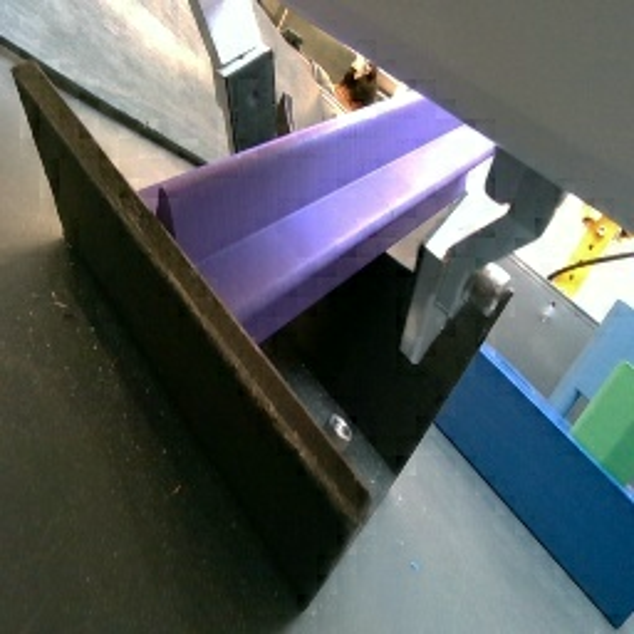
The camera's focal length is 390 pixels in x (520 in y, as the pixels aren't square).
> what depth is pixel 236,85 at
14.0 cm
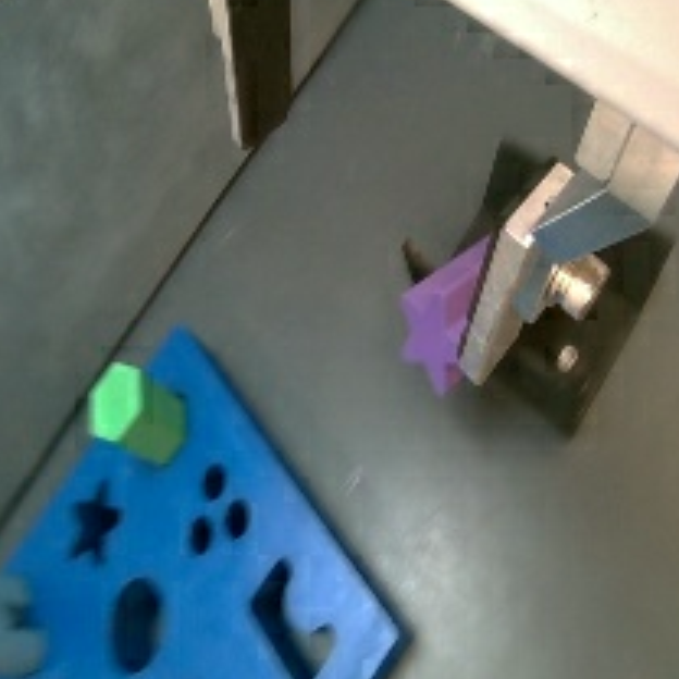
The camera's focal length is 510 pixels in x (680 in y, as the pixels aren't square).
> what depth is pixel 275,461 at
32.9 cm
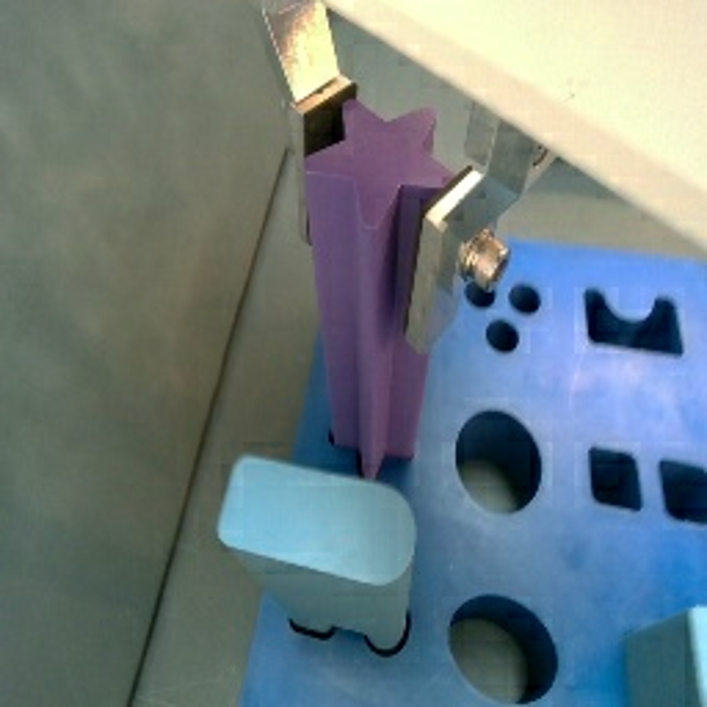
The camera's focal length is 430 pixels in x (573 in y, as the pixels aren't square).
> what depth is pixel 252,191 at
37.0 cm
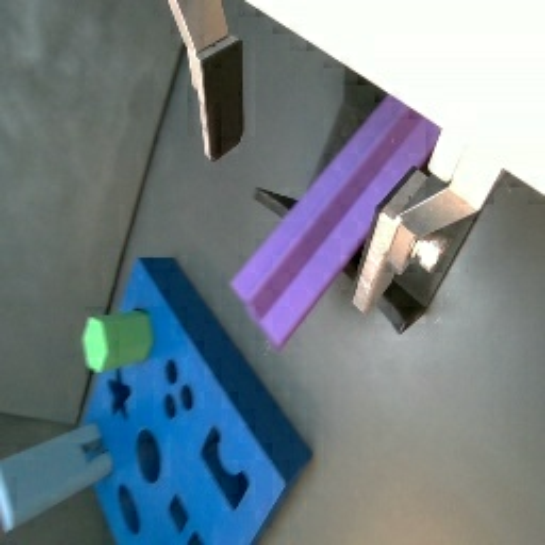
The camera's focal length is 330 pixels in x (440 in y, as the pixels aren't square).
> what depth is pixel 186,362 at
31.6 cm
